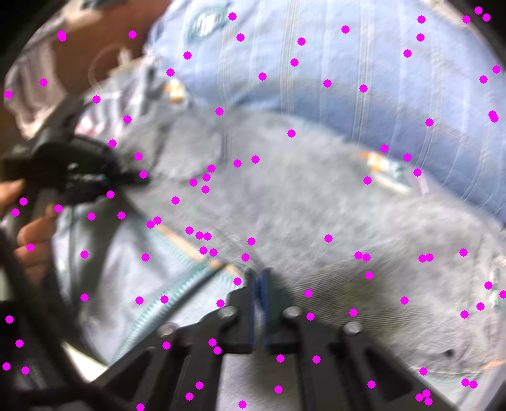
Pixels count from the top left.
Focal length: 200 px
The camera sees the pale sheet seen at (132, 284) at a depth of 15.1 centimetres.
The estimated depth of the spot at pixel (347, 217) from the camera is 18.7 centimetres.
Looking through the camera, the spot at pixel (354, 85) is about 26.5 centimetres away.
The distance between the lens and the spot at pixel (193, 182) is 22.3 centimetres.
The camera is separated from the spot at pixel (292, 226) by 18.4 centimetres.
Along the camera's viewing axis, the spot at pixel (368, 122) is 29.5 centimetres out.
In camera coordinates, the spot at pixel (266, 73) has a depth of 32.3 centimetres.
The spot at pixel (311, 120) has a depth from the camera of 35.3 centimetres.
